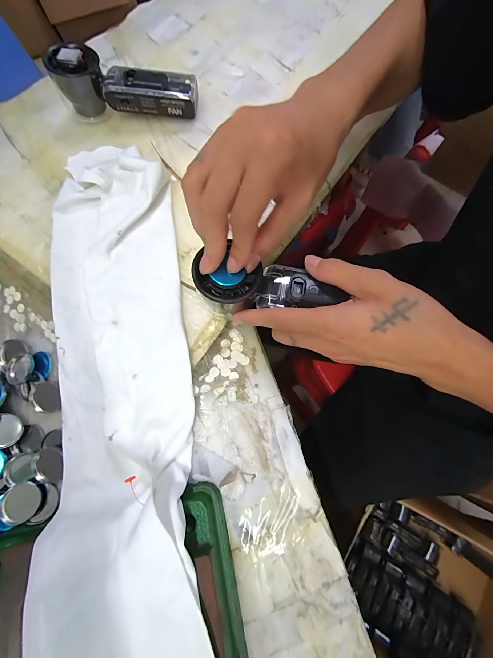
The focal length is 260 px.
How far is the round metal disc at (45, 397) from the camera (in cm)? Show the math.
Edges: (28, 397), (60, 397)
Physical size ≈ 3.1 cm
Apparent size = 60 − 28 = 32 px
Distance = focal length × physical size / apparent size = 260 × 3.1 / 32 = 25.2 cm
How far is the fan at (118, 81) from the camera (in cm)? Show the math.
Edges: (43, 63), (197, 106)
Physical size ≈ 19.1 cm
Apparent size = √((197 − 43)² + (106 − 63)²) = 160 px
Distance = focal length × physical size / apparent size = 260 × 19.1 / 160 = 31.0 cm
